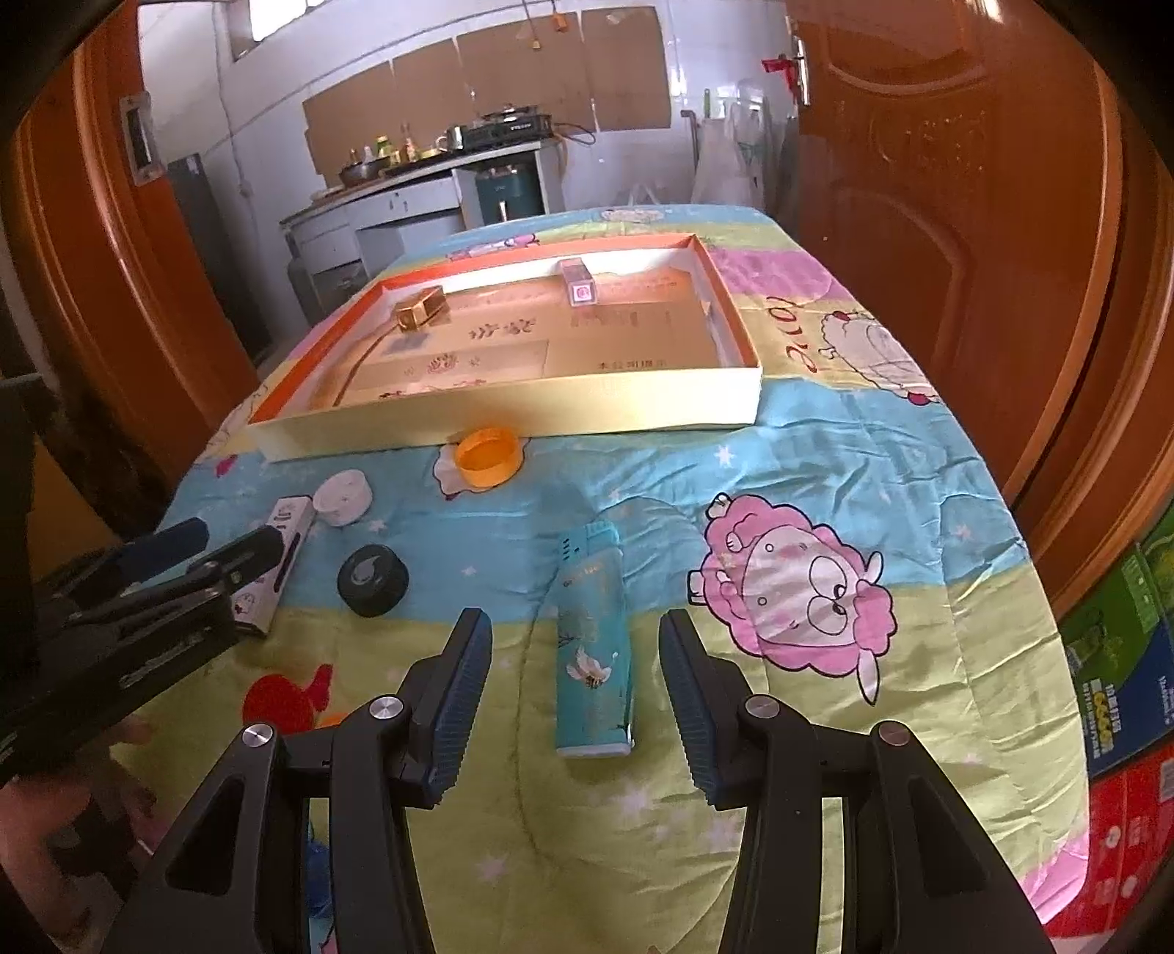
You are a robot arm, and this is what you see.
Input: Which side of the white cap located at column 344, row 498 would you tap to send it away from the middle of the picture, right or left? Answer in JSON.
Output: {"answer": "right"}
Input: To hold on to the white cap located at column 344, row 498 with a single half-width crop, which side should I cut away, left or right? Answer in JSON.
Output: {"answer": "right"}
